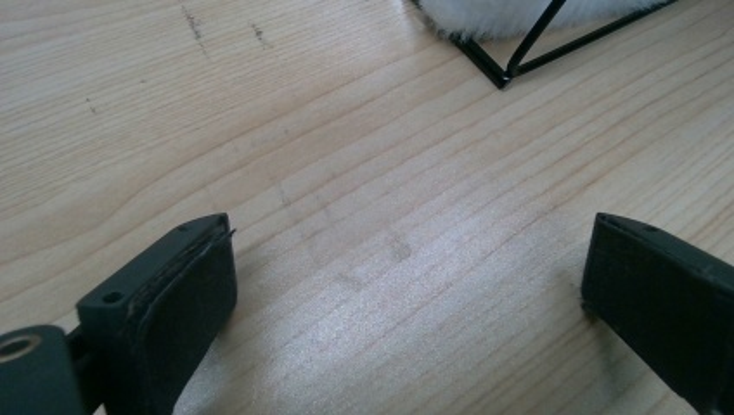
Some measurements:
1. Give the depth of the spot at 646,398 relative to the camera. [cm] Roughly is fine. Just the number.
9
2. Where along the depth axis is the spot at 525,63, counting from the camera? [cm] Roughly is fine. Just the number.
13
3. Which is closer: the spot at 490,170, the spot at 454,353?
spot at 454,353
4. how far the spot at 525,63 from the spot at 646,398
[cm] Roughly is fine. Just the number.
11
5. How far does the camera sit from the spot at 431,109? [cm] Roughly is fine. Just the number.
13
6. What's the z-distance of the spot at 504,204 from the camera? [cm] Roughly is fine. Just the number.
11
